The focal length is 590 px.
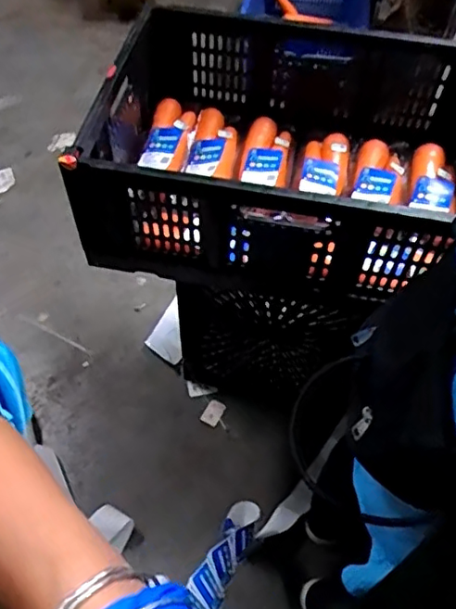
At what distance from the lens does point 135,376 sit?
1.457 m

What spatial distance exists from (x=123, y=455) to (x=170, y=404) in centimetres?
15.6

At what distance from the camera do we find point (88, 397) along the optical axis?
1434 mm

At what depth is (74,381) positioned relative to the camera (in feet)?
4.734

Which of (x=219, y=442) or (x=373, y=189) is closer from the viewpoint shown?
(x=373, y=189)

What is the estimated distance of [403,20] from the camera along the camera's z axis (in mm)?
1627

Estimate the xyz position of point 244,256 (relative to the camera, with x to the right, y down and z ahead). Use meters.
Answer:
(0.023, -0.069, 0.832)

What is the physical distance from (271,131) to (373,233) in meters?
0.350

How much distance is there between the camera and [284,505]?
130.2 centimetres

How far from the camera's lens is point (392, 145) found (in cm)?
101.7

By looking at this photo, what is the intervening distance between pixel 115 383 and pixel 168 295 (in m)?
0.257

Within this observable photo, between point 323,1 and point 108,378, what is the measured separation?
1563mm

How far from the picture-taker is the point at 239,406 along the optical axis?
1382 mm

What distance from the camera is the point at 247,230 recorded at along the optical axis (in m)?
0.782

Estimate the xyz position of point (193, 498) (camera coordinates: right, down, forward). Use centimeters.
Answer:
(-7.5, 41.5, 127.7)

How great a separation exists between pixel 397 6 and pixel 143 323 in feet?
3.655

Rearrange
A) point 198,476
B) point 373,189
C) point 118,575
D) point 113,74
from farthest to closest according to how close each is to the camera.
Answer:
point 198,476 > point 373,189 > point 113,74 > point 118,575

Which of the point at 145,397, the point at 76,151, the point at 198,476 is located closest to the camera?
the point at 76,151

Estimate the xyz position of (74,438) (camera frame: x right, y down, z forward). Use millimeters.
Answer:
(-352, 308, 1355)

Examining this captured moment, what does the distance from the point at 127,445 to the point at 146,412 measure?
8.7 centimetres

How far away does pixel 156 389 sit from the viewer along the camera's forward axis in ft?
4.690

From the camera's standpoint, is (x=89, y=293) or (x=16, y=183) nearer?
(x=89, y=293)

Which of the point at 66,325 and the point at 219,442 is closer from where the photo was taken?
the point at 219,442
